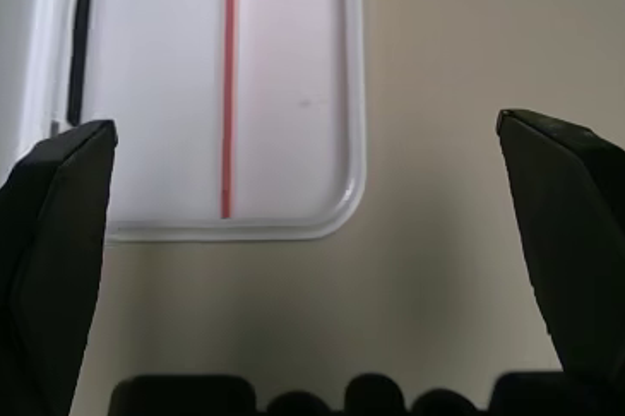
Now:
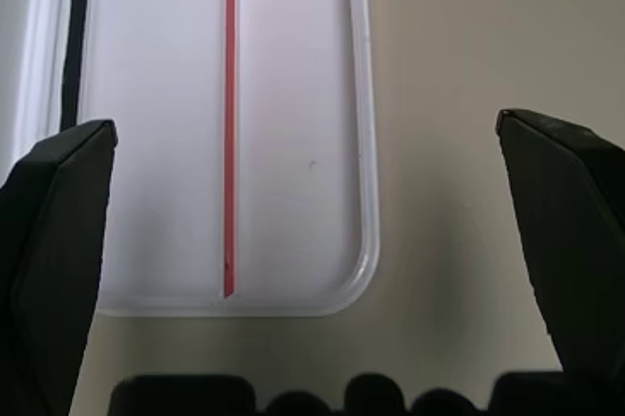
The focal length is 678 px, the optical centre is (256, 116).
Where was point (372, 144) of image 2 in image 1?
[361, 83]
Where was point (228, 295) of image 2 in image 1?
[225, 217]
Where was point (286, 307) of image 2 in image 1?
[279, 229]
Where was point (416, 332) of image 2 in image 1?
[398, 252]
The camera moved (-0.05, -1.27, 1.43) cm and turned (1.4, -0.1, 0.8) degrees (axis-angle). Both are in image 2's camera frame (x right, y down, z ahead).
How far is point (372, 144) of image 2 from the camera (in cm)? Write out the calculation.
Same point in image 1: (361, 83)
Lens distortion: small
With the camera's turn undone = (361, 83) rotated by (-1.4, 0.1, -0.8) degrees = (362, 98)
Parallax in y = 98 − 144 = -46 px
Pixels from centre = 98 − 116 = -18 px
Depth = (focal length × move down − pixels from centre × move ahead) / parallax = (678 × (-1.27) − (-18) × 1.43) / (-46) = (-861.06 − (-25.74)) / (-46) = -835.32 / (-46) = 18.2 cm
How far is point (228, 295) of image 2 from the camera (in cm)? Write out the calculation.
Same point in image 1: (225, 217)
Lens distortion: small
With the camera's turn undone = (225, 217) rotated by (-1.4, 0.1, -0.8) degrees = (228, 234)
Parallax in y = 234 − 295 = -61 px
Pixels from centre = 234 − 116 = 118 px
Depth = (focal length × move down − pixels from centre × move ahead) / parallax = (678 × (-1.27) − 118 × 1.43) / (-61) = (-861.06 − 168.74) / (-61) = -1029.8 / (-61) = 16.9 cm
